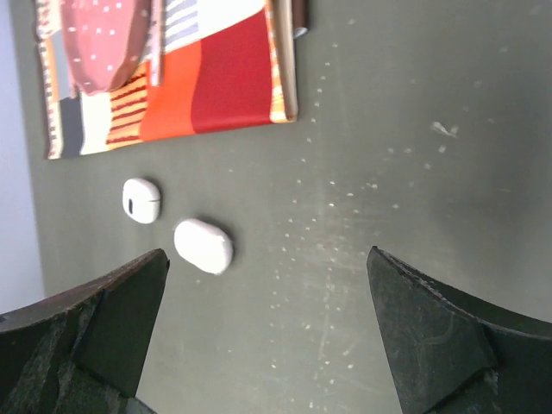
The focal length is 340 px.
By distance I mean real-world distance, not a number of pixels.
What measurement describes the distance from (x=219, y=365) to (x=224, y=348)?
0.075 feet

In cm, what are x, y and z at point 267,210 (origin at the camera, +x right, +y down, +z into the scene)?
(-0.6, 0.0, 26.7)

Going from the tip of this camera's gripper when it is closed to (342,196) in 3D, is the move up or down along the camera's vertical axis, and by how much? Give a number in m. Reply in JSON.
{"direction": "up", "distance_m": 0.029}

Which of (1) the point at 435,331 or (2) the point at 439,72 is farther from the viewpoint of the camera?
(2) the point at 439,72

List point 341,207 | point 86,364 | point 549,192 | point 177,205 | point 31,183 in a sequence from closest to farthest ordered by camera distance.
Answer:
point 86,364 → point 549,192 → point 341,207 → point 177,205 → point 31,183

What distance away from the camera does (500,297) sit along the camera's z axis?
17.0 cm

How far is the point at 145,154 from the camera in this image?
0.38 m

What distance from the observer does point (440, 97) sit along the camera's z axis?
0.18 meters

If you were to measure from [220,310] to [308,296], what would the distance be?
10.8cm

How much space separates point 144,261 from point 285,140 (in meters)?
0.15

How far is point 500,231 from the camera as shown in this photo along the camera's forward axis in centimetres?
16.7

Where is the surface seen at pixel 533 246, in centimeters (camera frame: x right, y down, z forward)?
(12.2, 1.7, 15.9)

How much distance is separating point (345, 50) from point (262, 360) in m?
0.25

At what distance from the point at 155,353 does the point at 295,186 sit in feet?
0.99

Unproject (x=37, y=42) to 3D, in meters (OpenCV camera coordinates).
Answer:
(-0.403, -0.282, 0.565)

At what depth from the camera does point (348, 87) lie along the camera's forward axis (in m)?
0.21

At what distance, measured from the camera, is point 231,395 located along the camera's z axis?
0.32m

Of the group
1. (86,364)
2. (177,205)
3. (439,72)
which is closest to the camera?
(86,364)

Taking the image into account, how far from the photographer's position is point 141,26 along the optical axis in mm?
334

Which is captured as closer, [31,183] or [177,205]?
[177,205]

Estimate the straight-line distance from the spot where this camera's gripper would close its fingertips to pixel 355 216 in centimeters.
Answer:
8.9

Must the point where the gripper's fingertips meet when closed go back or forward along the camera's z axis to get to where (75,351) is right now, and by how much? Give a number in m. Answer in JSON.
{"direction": "back", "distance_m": 0.070}

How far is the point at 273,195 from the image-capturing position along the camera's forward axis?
262 millimetres

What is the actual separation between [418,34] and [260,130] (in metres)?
0.12

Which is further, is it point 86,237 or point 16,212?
point 16,212

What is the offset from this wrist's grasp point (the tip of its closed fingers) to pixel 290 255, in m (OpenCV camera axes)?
(0.015, 0.015, 0.108)

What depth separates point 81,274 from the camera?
550 millimetres
